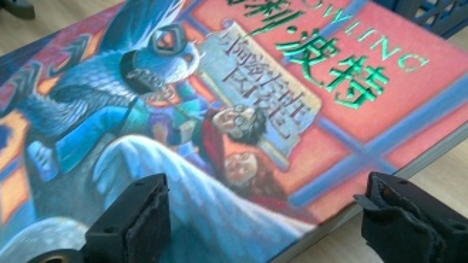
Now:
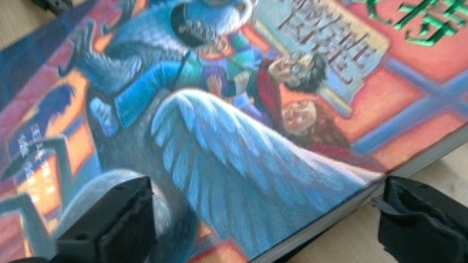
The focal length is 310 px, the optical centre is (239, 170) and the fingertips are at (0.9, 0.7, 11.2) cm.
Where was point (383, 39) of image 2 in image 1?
[316, 98]
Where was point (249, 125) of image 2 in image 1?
[193, 175]
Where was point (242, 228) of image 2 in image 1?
out of view
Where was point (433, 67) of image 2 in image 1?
[357, 128]
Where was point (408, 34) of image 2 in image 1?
[338, 96]
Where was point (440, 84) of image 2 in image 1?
[363, 144]
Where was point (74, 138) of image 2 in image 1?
[8, 183]
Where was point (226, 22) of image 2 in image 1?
[174, 71]
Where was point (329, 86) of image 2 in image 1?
[269, 139]
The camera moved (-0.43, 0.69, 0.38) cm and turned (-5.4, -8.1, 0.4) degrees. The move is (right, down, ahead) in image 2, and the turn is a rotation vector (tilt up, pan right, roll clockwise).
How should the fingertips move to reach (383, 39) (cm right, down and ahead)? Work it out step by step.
Same point in image 1: (316, 98)
Lens distortion: small
Corrected for the turn = (316, 98) rotated by (5.4, 8.1, -0.4) degrees = (367, 61)
Parallax in y = 61 - 39 = 22 px
Pixels from centre = 61 - 170 = -109 px
Depth = (focal length * move down - pixels from centre * move ahead) / parallax = (310 * 0.69 - (-109) * 0.38) / 22 = (213.9 - (-41.42)) / 22 = 255.32 / 22 = 11.6 cm
Right of the camera = (x - centre x) * depth / focal length = (383 - 239) * 11.6 / 310 = 5.4 cm
Down from the camera = (y - centre y) * depth / focal length = (39 - 170) * 11.6 / 310 = -4.9 cm
Offset = (right, down, depth) - fingertips = (5.4, -4.9, 11.6) - (0.9, 0.7, 11.2) = (4.5, -5.6, 0.4) cm
Would the fingertips close on that exact spot? no
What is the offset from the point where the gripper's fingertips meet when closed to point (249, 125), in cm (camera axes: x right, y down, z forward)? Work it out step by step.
Same point in image 1: (193, 175)
Lens distortion: small
Corrected for the turn = (193, 175) rotated by (5.4, 8.1, -0.4) degrees = (237, 146)
Parallax in y = 146 - 125 = 21 px
Pixels from centre = 146 - 170 = -24 px
Depth = (focal length * move down - pixels from centre * move ahead) / parallax = (310 * 0.69 - (-24) * 0.38) / 21 = (213.9 - (-9.12)) / 21 = 223.02 / 21 = 10.6 cm
Right of the camera = (x - centre x) * depth / focal length = (249 - 239) * 10.6 / 310 = 0.3 cm
Down from the camera = (y - centre y) * depth / focal length = (125 - 170) * 10.6 / 310 = -1.5 cm
Offset = (right, down, depth) - fingertips = (0.3, -1.5, 10.6) - (0.9, 0.7, 11.2) = (-0.6, -2.2, -0.6) cm
Would the fingertips close on that exact spot? no
